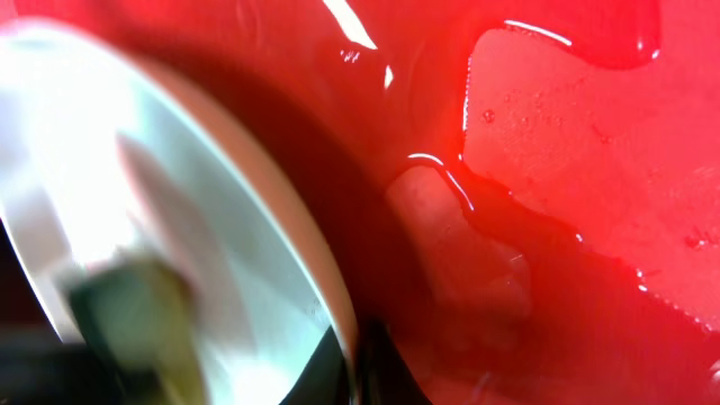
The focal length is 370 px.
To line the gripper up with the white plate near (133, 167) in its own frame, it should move 0.076 metres left and 0.031 metres up.
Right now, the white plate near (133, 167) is 0.093 metres from the gripper tips.
